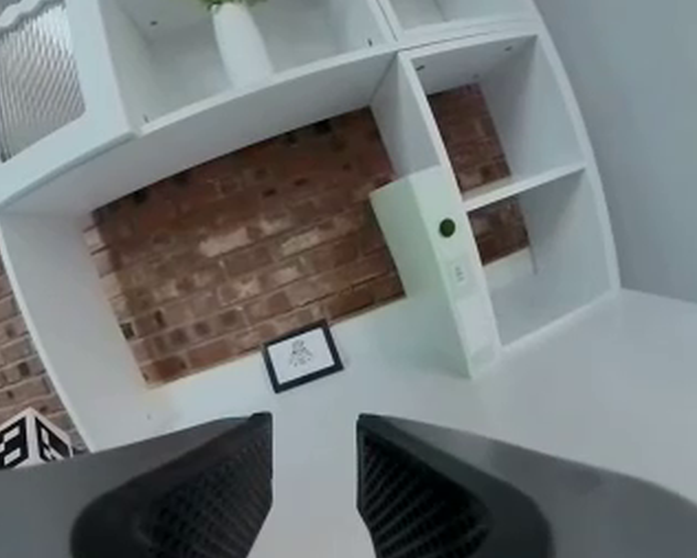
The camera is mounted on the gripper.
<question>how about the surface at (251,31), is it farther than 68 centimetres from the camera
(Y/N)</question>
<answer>N.</answer>
